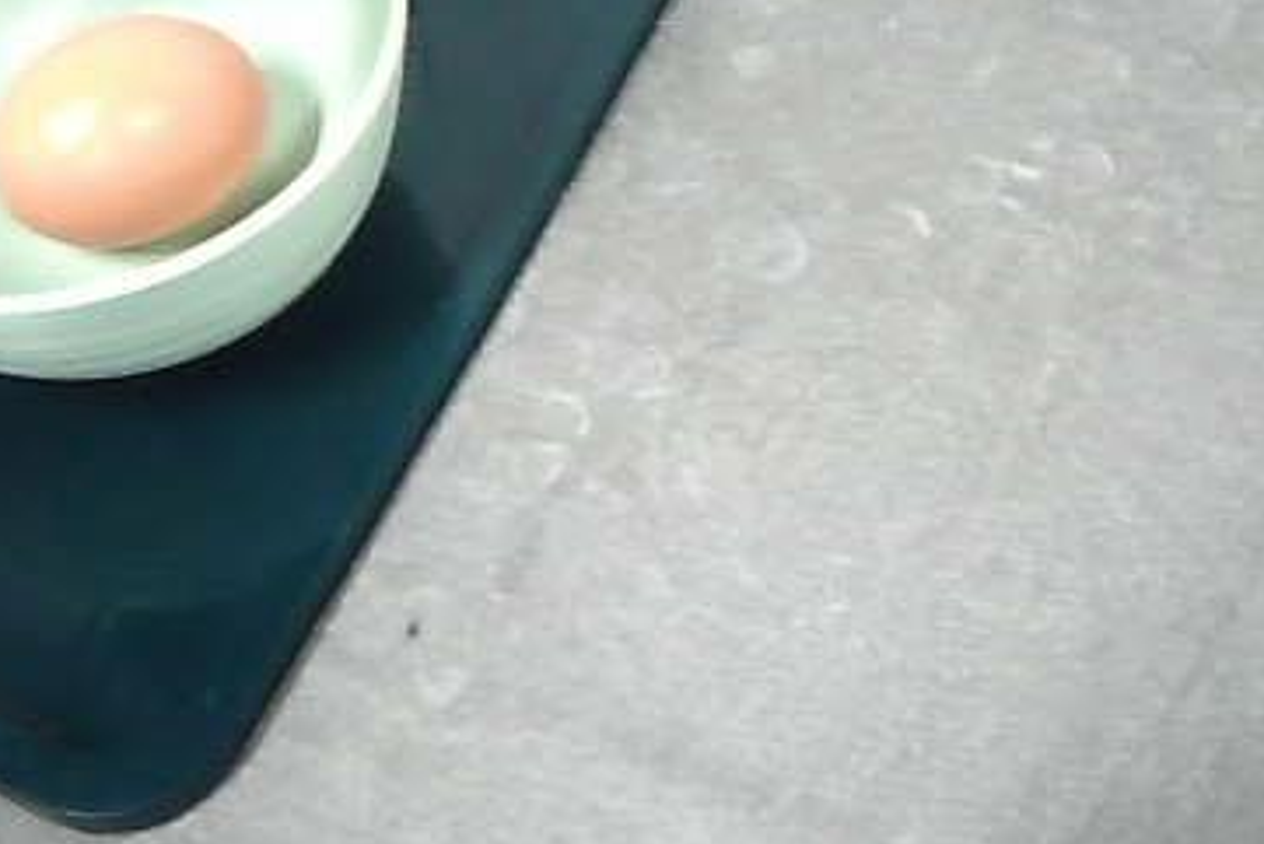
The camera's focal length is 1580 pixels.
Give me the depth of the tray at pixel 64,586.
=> 31.3 cm
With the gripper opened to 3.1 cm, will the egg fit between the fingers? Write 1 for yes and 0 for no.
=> 0
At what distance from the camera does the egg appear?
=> 32.3 cm
